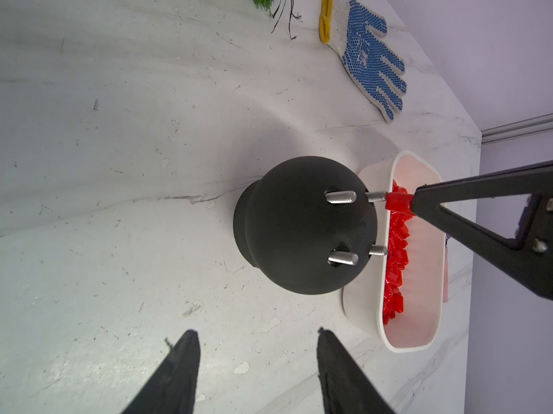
Prompt: I want to touch the blue-dotted glove located at (351, 27). How should I move, in my own frame, in cm? Roughly is fine.
Response: right 14 / up 16 / forward 38

Prompt: Which way is the white oblong plastic tray located at (408, 333), left or right of the gripper jaws?
Response: right

Prompt: What is the forward (approach-axis) distance from the jaw tips to the white oblong plastic tray located at (408, 333), in cm? Roughly is fine. Just the number.
Response: 17

